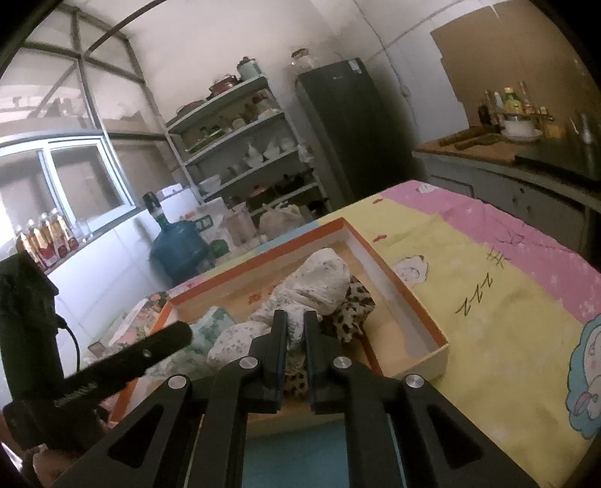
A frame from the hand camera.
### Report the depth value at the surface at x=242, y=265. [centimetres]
31.7 centimetres

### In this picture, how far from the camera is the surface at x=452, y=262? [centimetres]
17.9 centimetres

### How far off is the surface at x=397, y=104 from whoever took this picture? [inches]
59.3 inches

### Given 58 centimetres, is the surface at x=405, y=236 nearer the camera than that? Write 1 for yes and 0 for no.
1

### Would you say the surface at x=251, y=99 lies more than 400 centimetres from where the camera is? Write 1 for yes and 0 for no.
0

